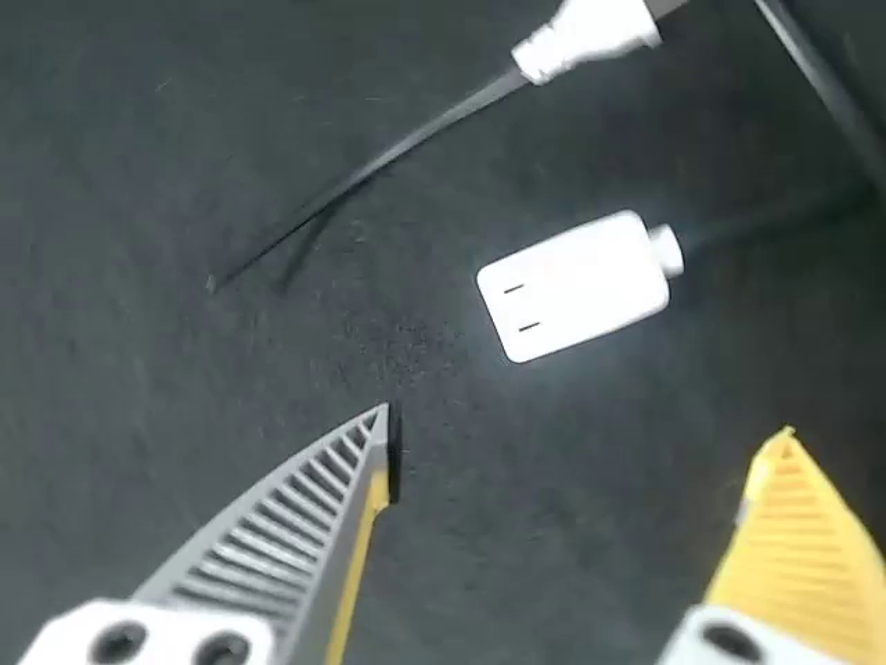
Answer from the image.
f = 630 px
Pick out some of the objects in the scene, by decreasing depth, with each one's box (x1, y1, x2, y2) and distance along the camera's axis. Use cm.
white plug: [512, 0, 660, 85]; 18.7 cm
white plug: [476, 211, 684, 363]; 17.6 cm

